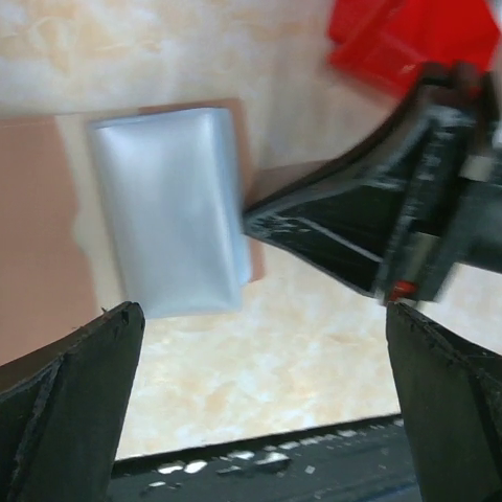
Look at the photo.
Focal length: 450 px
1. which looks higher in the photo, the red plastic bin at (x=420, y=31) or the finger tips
the red plastic bin at (x=420, y=31)
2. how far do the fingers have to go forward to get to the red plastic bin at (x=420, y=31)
22.5 cm
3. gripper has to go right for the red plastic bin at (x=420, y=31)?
yes
